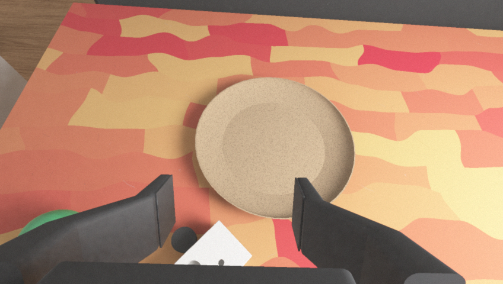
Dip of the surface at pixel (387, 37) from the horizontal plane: 0 deg
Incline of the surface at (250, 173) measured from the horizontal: 0 deg
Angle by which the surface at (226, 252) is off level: 0 deg
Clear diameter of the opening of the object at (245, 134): 0.195 metres
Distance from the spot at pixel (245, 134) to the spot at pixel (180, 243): 0.151 metres
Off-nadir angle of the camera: 29 deg
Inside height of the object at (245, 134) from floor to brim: 0.018 metres
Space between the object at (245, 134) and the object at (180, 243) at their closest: 0.044 metres
